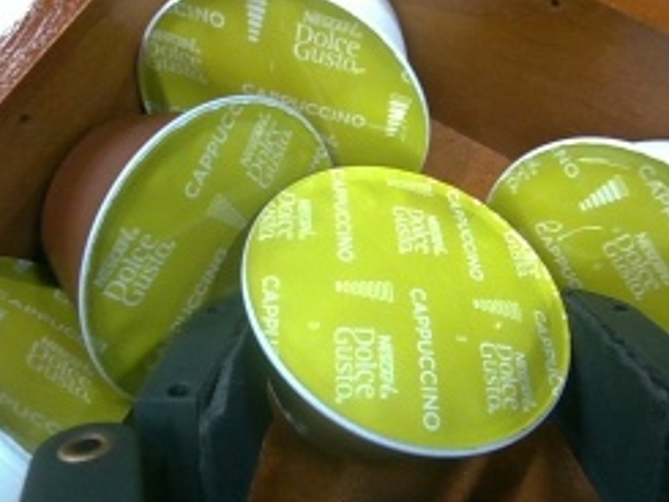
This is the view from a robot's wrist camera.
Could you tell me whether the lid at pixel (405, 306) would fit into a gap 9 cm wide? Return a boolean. True
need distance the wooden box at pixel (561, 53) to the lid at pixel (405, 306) They're about 6.0 cm apart.
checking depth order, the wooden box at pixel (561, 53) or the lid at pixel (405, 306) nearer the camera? I'd say the lid.
